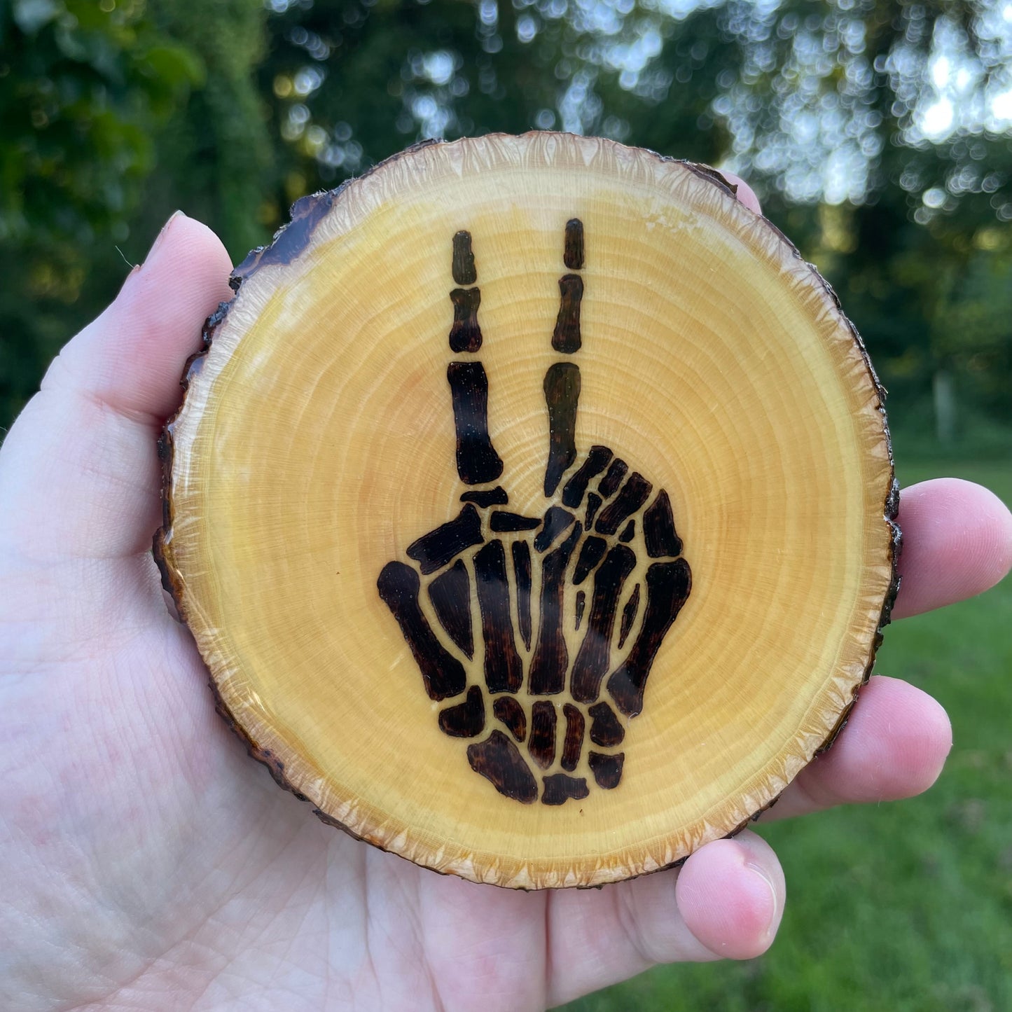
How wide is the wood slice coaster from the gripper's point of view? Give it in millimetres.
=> 101 mm
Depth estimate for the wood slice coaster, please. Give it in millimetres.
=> 162 mm
